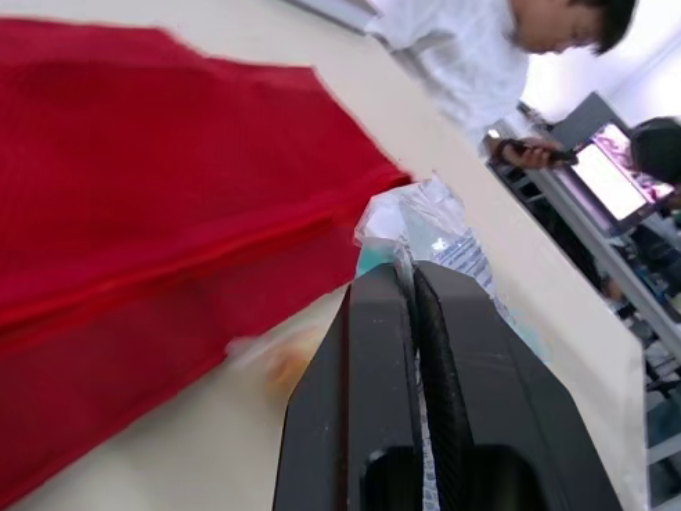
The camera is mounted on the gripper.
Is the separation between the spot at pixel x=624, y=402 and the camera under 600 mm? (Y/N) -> Y.
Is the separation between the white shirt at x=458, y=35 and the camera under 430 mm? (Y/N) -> N.
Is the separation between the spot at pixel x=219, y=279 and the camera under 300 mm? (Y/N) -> Y.
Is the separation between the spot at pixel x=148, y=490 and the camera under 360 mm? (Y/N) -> Y.
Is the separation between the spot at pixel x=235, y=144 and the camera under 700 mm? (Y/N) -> Y.
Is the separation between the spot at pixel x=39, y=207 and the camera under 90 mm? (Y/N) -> N.
